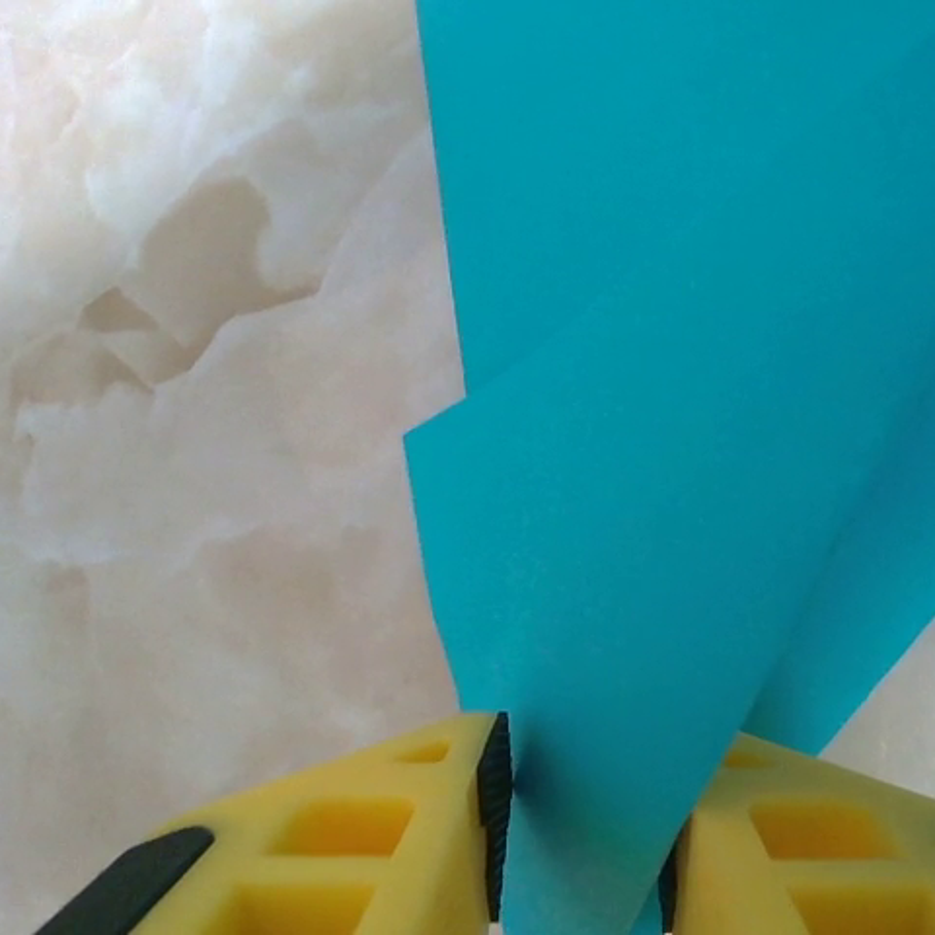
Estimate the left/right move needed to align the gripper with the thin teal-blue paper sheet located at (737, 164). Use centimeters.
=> right: 2.1
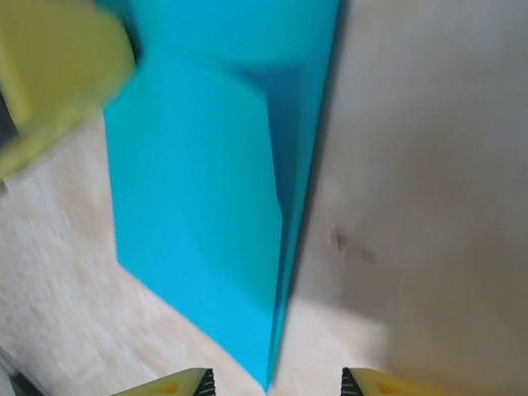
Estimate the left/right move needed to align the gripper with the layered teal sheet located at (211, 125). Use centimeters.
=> left: 1.8
